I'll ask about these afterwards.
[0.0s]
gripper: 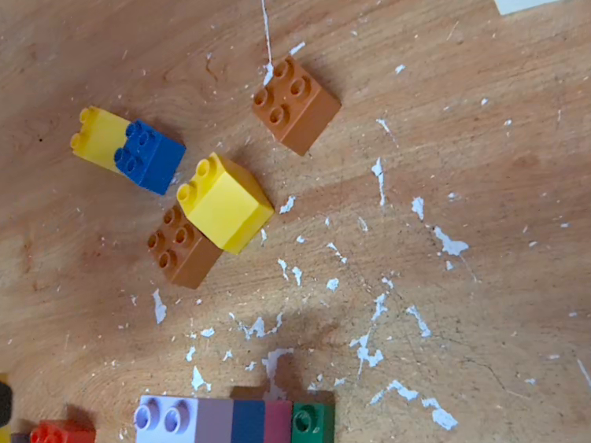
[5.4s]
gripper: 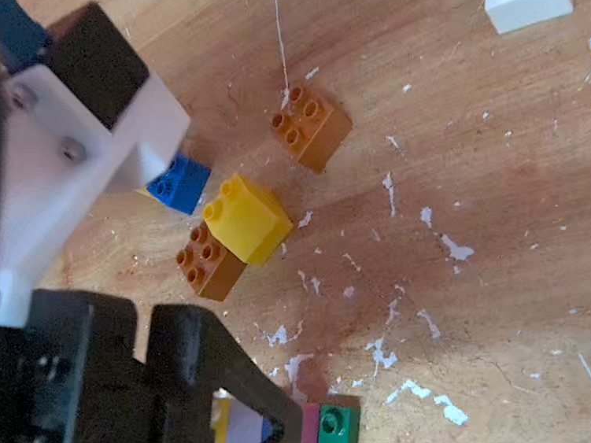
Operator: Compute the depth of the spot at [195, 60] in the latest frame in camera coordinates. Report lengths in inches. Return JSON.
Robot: {"value_in": 16}
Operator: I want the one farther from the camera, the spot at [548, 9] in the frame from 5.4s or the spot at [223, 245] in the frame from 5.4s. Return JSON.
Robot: {"value": "spot at [223, 245] in the frame from 5.4s"}
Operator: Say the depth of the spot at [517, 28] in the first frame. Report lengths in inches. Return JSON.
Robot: {"value_in": 9}
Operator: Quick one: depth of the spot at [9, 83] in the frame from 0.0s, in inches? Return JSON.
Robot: {"value_in": 20}
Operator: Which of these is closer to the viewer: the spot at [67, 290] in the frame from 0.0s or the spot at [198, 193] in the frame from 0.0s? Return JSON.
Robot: {"value": "spot at [198, 193] in the frame from 0.0s"}
